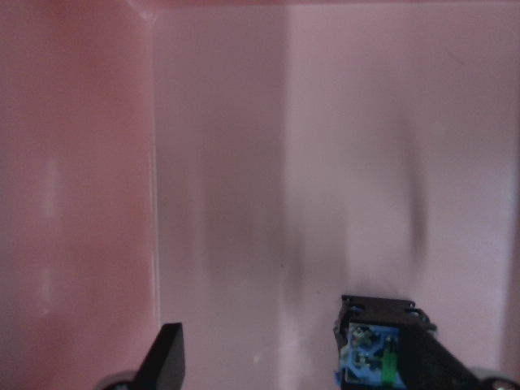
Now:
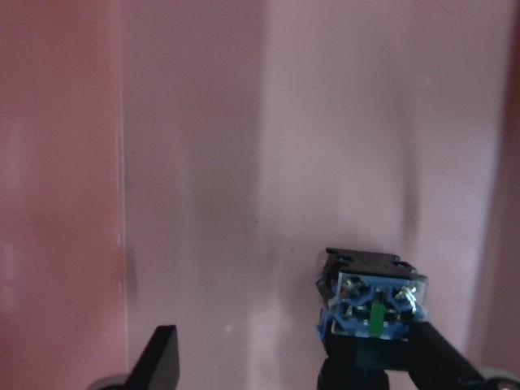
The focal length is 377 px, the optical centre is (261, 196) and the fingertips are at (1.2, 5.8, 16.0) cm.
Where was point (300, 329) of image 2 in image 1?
[319, 373]
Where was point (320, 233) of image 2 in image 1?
[338, 279]
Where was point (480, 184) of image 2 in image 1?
[502, 225]
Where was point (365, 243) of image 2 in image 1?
[380, 289]
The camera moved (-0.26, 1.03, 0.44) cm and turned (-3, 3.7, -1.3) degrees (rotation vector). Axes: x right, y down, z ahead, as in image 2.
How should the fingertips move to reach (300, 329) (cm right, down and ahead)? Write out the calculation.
Same point in image 1: (319, 373)
Lens distortion: small
With the camera's turn undone = (319, 373) rotated by (3, -3.7, 1.3) degrees = (290, 349)
Shift in y = 349 - 329 = 20 px
Pixels from centre = 349 - 196 = 153 px
Depth = (focal length * move down - pixels from centre * move ahead) / shift = (377 * 1.03 - 153 * 0.44) / 20 = (388.31 - 67.32) / 20 = 320.99 / 20 = 16.0 cm
Right of the camera = (x - centre x) * depth / focal length = (300 - 261) * 16.0 / 377 = 1.7 cm
Down from the camera = (y - centre y) * depth / focal length = (329 - 196) * 16.0 / 377 = 5.6 cm
Offset = (right, down, depth) - fingertips = (1.7, 5.6, 16.0) - (1.2, 5.8, 16.0) = (0.5, -0.2, 0.0) cm
Would the fingertips close on that exact spot? yes
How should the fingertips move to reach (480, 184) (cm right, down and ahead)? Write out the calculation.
Same point in image 1: (502, 225)
Lens distortion: small
With the camera's turn undone = (502, 225) rotated by (3, -3.7, 1.3) degrees = (468, 209)
Shift in y = 209 - 184 = 25 px
Pixels from centre = 209 - 196 = 13 px
Depth = (focal length * move down - pixels from centre * move ahead) / shift = (377 * 1.03 - 13 * 0.44) / 25 = (388.31 - 5.72) / 25 = 382.59 / 25 = 15.3 cm
Right of the camera = (x - centre x) * depth / focal length = (480 - 261) * 15.3 / 377 = 8.9 cm
Down from the camera = (y - centre y) * depth / focal length = (184 - 196) * 15.3 / 377 = -0.5 cm
Offset = (right, down, depth) - fingertips = (8.9, -0.5, 15.3) - (1.2, 5.8, 16.0) = (7.7, -6.3, -0.7) cm
Would the fingertips close on that exact spot? no
